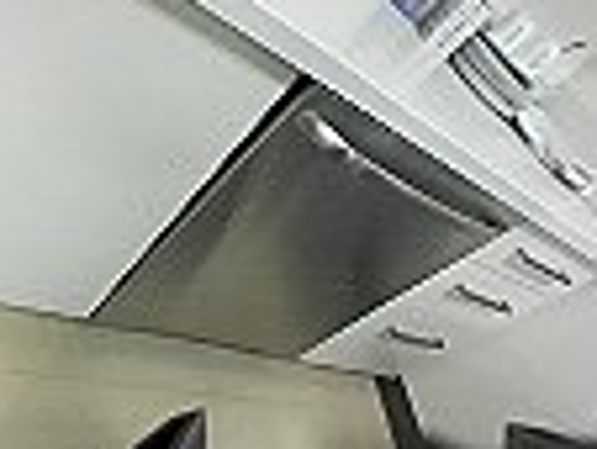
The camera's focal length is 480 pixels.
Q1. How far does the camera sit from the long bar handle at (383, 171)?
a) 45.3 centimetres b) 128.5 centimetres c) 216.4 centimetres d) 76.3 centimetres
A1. d)

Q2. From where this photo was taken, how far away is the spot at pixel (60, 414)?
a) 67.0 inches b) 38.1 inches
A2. b)

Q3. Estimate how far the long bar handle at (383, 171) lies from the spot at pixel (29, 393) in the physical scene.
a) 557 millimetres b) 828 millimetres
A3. b)

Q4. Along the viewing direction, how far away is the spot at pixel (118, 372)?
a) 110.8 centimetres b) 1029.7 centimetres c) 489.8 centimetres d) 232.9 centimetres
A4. a)

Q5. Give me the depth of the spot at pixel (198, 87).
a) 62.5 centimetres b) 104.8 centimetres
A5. a)

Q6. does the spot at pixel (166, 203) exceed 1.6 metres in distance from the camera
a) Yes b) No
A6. b)

